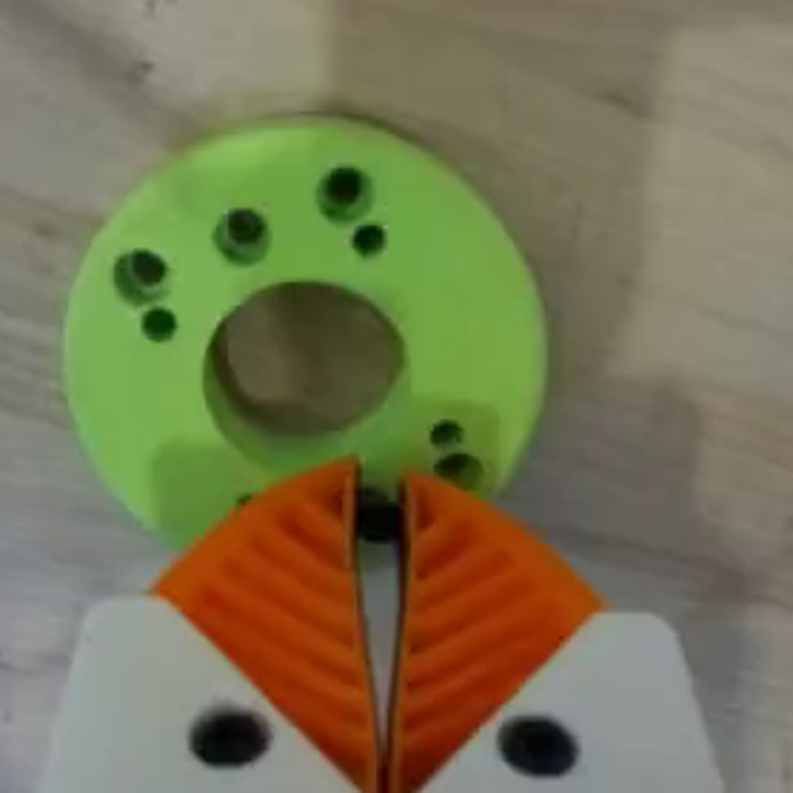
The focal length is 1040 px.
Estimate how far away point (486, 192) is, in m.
0.20
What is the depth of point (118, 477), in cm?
20.2
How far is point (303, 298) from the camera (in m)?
0.21
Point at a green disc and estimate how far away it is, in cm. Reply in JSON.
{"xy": [306, 201], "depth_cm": 18.1}
